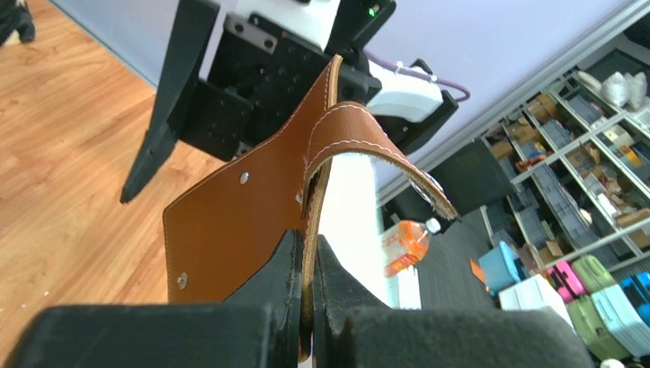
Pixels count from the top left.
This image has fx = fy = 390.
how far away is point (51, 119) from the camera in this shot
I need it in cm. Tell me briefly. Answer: Looks like 60.0cm.
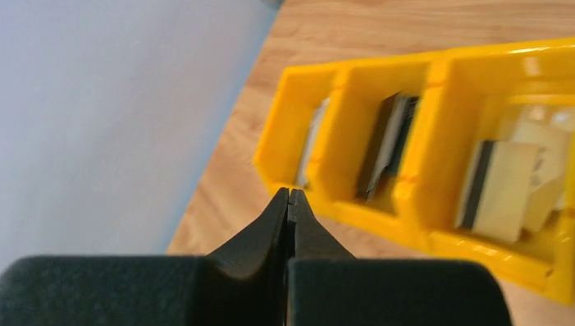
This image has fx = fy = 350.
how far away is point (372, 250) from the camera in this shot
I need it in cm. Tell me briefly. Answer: Looks like 39.4cm.
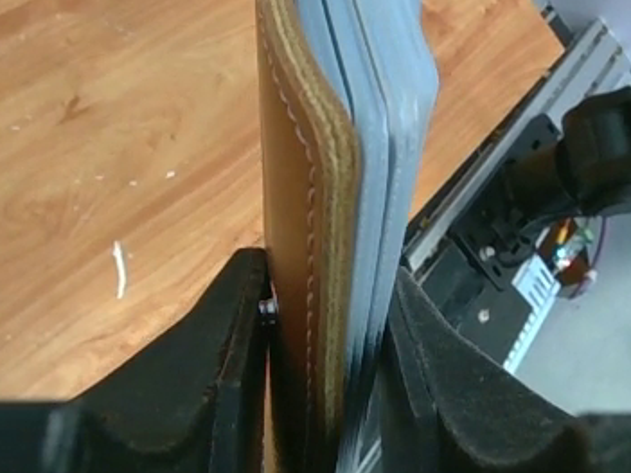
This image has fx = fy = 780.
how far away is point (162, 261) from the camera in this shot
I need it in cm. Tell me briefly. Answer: Looks like 47.3cm.
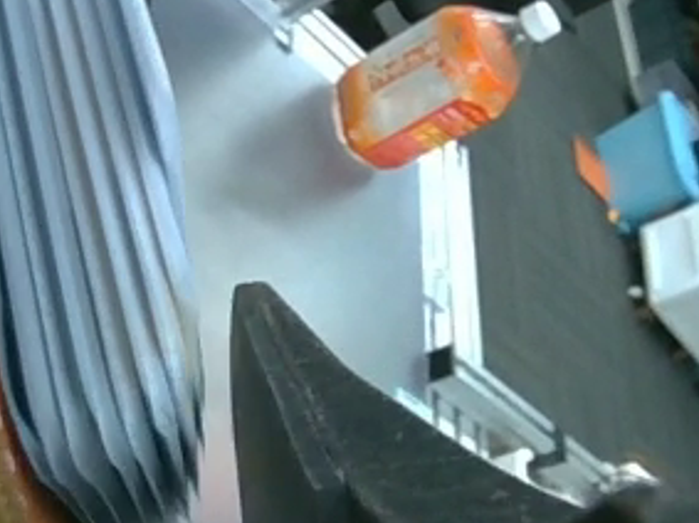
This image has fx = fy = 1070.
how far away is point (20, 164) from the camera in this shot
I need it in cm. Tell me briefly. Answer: Looks like 7.8cm.
